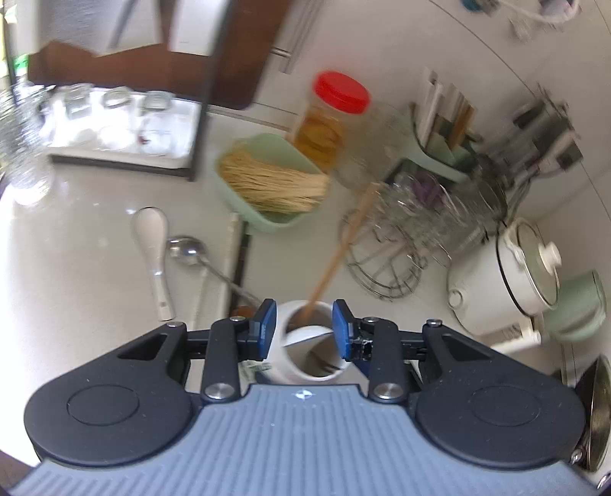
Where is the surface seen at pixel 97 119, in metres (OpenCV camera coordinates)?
(-0.324, -0.189, 0.330)

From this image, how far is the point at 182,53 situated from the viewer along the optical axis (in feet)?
0.996

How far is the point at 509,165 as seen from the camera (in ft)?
1.618

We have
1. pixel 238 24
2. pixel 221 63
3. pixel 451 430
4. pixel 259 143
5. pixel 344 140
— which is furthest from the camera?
pixel 344 140

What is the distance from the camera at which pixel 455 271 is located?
0.504 m

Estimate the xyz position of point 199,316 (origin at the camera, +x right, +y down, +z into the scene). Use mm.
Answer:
(-123, 89, 309)

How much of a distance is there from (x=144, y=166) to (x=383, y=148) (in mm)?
364

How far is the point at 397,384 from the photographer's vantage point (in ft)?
0.204

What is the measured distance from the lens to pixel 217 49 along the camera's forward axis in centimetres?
22.9

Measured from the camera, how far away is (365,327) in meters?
0.108

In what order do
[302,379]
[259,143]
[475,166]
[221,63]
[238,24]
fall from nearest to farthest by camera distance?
[302,379]
[238,24]
[221,63]
[259,143]
[475,166]

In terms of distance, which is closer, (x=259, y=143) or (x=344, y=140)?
(x=259, y=143)

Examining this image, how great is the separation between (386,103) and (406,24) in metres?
0.161

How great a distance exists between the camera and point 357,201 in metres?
0.510

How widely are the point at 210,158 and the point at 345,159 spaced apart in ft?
0.758

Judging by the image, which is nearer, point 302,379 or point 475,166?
point 302,379

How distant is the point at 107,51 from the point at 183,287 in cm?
30.0

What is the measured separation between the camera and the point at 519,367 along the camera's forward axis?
59 millimetres

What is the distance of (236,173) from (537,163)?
58.2cm

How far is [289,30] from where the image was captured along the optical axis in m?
0.319

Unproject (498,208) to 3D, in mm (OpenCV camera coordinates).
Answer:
(359, -58, 440)

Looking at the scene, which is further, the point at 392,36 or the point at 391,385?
the point at 392,36

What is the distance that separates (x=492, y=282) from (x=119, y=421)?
0.502 meters
